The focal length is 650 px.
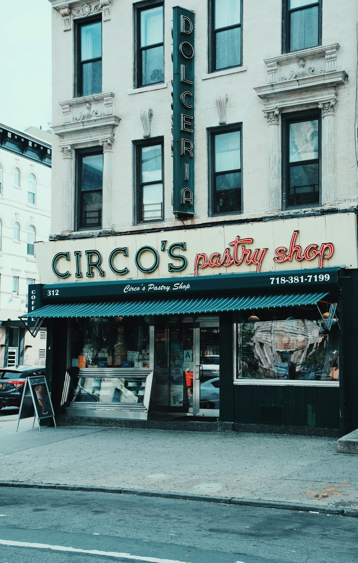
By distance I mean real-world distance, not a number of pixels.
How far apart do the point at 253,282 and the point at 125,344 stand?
4.24 metres

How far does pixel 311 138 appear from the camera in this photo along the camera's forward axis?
47.2 ft

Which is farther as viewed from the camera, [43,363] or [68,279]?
[43,363]

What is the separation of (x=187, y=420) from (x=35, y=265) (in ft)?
102

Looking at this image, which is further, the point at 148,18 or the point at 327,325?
the point at 148,18

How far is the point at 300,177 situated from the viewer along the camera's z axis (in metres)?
14.4

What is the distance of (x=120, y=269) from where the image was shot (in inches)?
631

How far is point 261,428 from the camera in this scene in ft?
46.5

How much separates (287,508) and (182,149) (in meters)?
9.16

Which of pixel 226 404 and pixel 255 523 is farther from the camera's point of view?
pixel 226 404

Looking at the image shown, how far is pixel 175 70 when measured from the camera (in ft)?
49.6

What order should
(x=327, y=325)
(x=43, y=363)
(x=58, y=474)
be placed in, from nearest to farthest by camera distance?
(x=58, y=474) < (x=327, y=325) < (x=43, y=363)

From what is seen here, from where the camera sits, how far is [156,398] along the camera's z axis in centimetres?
1631

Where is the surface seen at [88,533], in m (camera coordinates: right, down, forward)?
(-0.97, 2.69, 6.93)

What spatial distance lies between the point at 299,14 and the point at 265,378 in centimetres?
821

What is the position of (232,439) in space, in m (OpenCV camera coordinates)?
(1.12, 3.31, 13.62)

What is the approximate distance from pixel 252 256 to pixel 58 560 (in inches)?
366

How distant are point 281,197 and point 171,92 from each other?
12.5ft

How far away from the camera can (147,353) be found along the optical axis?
16.2 meters

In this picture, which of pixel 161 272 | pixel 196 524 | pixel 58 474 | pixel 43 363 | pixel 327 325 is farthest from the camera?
pixel 43 363

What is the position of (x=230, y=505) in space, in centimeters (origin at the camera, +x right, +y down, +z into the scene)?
(68, 295, 855)

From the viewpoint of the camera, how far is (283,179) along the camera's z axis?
14.5 meters

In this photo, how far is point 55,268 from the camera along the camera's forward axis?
55.7ft
